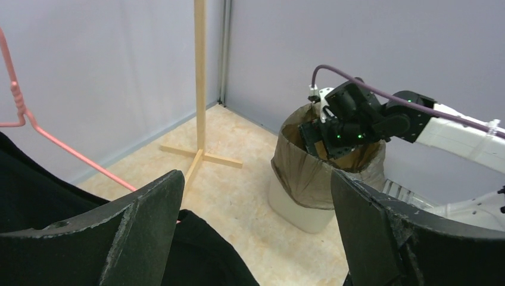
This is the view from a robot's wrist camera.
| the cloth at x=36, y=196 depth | 26 centimeters |
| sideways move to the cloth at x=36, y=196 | Left by 23 centimeters |
